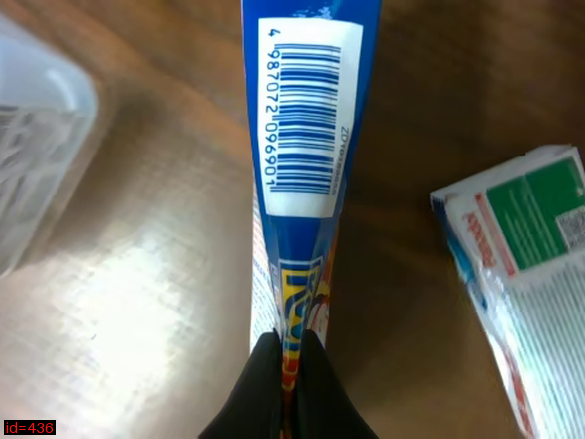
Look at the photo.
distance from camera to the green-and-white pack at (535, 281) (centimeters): 15.1
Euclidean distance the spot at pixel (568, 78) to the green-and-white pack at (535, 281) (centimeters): 8.9
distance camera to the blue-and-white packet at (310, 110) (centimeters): 8.1
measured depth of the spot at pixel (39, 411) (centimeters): 20.5
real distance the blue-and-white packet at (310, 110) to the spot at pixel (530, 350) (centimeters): 13.6
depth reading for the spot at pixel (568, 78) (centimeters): 16.8
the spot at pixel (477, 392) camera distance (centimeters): 19.1
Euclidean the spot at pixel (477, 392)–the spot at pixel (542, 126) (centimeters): 12.7
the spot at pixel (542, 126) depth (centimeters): 17.1
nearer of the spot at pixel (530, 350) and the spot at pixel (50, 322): spot at pixel (530, 350)
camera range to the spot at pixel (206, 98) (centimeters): 17.7
